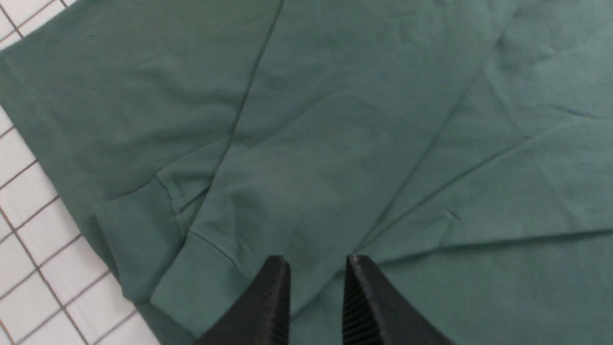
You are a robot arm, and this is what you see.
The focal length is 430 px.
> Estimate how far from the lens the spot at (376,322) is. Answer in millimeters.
around 81 mm
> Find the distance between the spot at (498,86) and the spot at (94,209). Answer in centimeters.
around 32.3 cm
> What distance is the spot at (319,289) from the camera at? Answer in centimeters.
around 30.9 cm
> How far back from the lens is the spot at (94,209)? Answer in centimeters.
around 33.8 cm
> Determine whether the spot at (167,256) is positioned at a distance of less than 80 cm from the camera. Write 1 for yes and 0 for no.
1
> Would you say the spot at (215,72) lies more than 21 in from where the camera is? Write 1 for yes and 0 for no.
0
